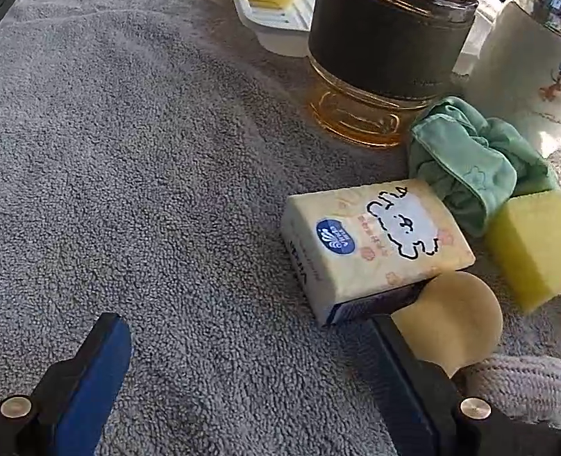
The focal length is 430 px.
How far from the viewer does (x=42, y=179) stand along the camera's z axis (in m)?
0.194

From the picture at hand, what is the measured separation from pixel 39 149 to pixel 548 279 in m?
0.276

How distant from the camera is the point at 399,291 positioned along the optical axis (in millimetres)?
167

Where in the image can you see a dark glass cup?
[386,47]

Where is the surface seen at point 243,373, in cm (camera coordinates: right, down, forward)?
(-1.3, 5.5, 15.7)

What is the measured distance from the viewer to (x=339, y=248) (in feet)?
0.552

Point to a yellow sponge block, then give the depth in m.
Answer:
(540, 250), 0.187 m

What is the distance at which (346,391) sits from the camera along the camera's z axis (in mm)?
158

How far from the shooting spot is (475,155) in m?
0.196

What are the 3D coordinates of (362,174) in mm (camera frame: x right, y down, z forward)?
(46, -30, 236)

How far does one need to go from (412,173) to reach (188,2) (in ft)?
0.874

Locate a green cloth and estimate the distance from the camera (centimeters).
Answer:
[476,169], 19.7 centimeters

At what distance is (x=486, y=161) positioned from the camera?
0.649ft

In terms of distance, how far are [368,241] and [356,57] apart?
98 millimetres

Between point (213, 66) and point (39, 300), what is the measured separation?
7.65 inches

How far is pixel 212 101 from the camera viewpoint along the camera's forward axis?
10.12 inches

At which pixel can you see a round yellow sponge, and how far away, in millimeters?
(455, 321), 150 millimeters

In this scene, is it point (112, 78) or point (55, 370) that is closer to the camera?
point (55, 370)

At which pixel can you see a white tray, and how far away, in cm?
[278, 9], 36.1 cm

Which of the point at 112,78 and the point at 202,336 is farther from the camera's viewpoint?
the point at 112,78

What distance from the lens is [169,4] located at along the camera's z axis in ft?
1.120

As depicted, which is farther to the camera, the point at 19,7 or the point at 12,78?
the point at 19,7

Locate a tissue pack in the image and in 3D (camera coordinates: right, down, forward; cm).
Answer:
[375, 248], at (3.9, 0.8, 17.1)
